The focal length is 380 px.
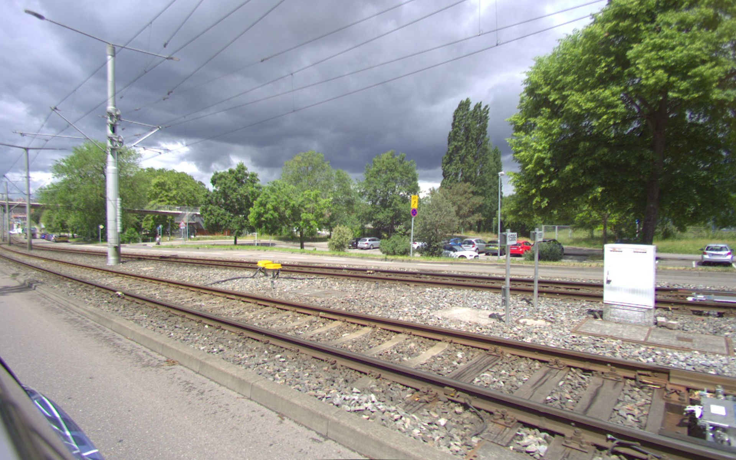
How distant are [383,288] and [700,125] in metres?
13.4

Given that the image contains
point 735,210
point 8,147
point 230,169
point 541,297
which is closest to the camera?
point 541,297

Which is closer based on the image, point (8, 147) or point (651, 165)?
point (651, 165)

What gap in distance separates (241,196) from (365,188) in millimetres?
18392

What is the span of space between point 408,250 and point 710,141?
1983 centimetres

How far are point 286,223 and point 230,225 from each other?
15.3 m

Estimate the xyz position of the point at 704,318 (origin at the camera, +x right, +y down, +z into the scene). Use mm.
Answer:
(5110, 1305, 5711)

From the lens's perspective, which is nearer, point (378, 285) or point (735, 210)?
point (378, 285)

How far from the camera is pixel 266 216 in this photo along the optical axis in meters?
37.7

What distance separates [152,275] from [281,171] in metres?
54.0

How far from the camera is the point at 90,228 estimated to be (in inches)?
2630

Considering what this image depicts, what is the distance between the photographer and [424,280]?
9597 mm

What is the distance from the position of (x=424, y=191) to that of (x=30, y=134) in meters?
45.5

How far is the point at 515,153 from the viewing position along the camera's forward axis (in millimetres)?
16075

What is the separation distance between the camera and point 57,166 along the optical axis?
66.2 metres

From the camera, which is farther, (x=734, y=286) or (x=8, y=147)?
(x=8, y=147)

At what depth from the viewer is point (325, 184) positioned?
62.5m

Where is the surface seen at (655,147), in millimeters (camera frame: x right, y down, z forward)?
(10945, -2967, 14284)

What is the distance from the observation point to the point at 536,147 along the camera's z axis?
47.2 ft

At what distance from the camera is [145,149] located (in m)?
20.3

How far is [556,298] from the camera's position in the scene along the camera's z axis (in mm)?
7616

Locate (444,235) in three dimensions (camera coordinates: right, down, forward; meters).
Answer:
(5.84, 0.44, 27.37)

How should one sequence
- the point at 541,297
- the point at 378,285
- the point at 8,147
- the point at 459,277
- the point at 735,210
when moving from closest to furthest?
the point at 541,297 < the point at 378,285 < the point at 459,277 < the point at 735,210 < the point at 8,147
